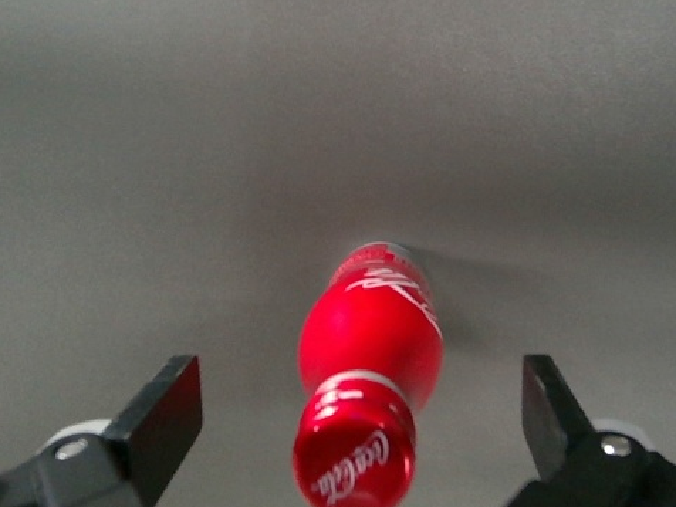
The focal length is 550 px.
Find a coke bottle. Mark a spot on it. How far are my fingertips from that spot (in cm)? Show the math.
Where the fingertips would meet: pixel (355, 365), depth ≈ 15.5 cm
Coke bottle: pixel (372, 342), depth ≈ 15.4 cm
Ahead = object depth - fingertip depth = 15.4 - 15.5 = -0.1 cm
Right of the fingertips ≈ 0.5 cm
Down from the fingertips ≈ -0.7 cm
Distance = sqrt(ahead^2 + right^2 + down^2) = sqrt((-0.1)^2 + 0.5^2 + (-0.7)^2) = 0.9 cm
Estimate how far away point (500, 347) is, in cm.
30.1
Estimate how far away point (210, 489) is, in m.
0.30
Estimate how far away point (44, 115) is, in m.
0.30
